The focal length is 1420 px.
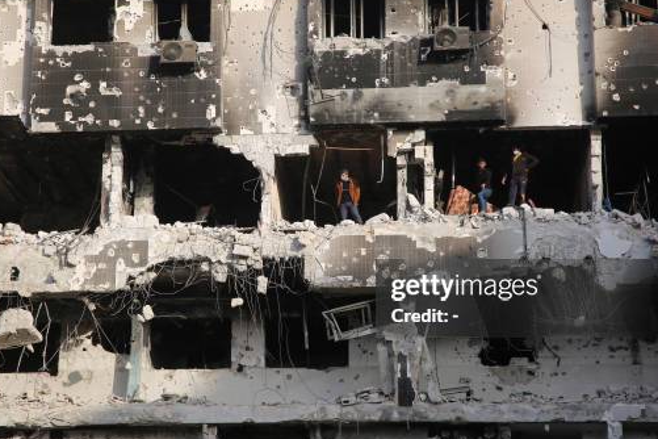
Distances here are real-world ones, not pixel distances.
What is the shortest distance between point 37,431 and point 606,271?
11460 mm

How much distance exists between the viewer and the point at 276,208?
29515 mm

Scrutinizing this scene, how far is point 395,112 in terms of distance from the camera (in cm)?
2873

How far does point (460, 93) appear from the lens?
28.6m

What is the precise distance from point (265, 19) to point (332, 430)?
8747 mm

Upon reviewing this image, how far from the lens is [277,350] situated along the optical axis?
2957 centimetres

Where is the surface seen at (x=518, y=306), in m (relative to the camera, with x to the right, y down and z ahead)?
(3.64, 1.68, 27.35)

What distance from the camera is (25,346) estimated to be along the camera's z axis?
2852 cm

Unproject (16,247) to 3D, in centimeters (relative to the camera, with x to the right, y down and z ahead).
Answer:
(-626, 57, 2827)

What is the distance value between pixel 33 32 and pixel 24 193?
4.93m

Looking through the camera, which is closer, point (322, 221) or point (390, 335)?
point (390, 335)

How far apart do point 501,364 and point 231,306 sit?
219 inches

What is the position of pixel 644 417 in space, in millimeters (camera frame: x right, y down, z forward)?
(5875, 3685, 26560)

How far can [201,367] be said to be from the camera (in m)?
30.4

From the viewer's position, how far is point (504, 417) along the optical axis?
26.8 meters

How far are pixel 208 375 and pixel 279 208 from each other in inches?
157

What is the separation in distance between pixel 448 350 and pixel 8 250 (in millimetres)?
8990

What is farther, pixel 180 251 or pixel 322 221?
pixel 322 221

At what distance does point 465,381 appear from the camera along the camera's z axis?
1096 inches

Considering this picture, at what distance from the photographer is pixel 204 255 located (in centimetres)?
2778

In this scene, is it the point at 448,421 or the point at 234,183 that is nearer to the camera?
the point at 448,421
